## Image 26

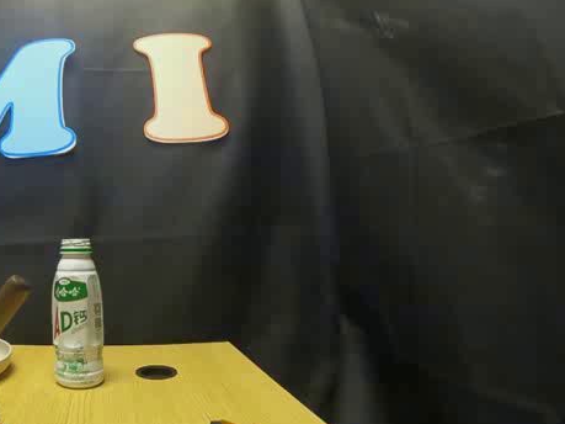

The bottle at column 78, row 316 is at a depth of 15 inches.
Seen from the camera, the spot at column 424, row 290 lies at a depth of 24 inches.
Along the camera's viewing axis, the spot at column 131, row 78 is 29 inches out.
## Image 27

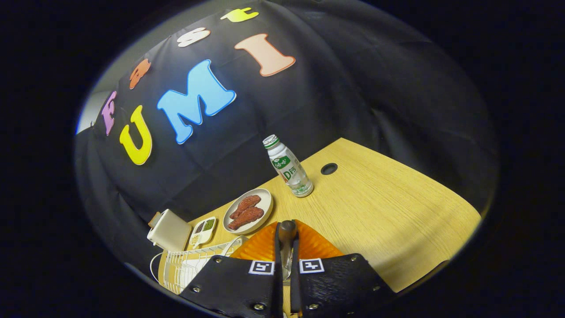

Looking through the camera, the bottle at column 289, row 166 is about 13 inches away.
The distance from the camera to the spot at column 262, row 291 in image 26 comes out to 29 inches.
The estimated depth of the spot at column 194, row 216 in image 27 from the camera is 26 inches.
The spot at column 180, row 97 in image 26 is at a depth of 30 inches.
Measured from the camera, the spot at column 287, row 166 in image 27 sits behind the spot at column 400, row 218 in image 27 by 6 inches.
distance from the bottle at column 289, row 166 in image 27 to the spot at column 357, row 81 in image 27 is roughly 21 inches
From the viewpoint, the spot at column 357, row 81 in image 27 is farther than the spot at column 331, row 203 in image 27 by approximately 6 inches.
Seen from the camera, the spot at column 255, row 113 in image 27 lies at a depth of 21 inches.
